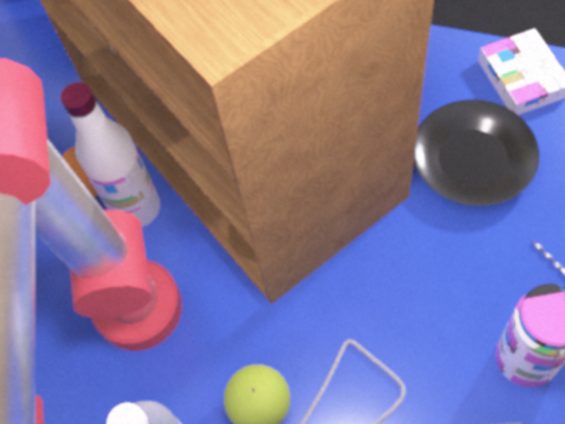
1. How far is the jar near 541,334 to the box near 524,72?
0.387 m.
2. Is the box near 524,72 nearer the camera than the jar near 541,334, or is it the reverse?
The jar.
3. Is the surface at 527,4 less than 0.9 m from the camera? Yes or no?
No.
